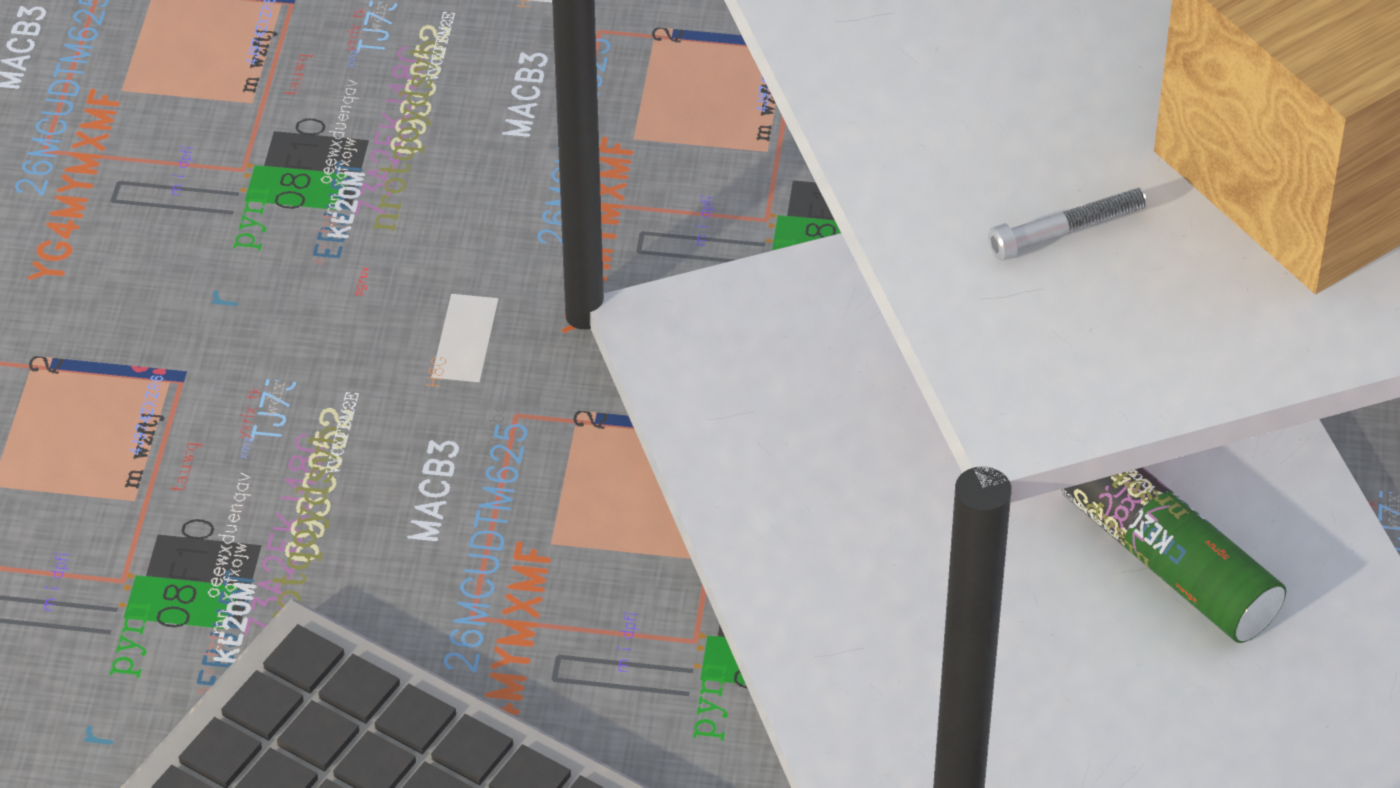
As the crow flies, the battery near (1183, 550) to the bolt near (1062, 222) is 25.5 centimeters.
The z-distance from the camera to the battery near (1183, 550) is 110.3 centimeters.
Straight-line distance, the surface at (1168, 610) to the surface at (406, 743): 21.9 centimeters.
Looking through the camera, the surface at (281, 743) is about 107.3 centimeters away.
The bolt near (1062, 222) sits 86.8 centimeters from the camera.
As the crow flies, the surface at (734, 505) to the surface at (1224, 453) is 14.4 centimeters.
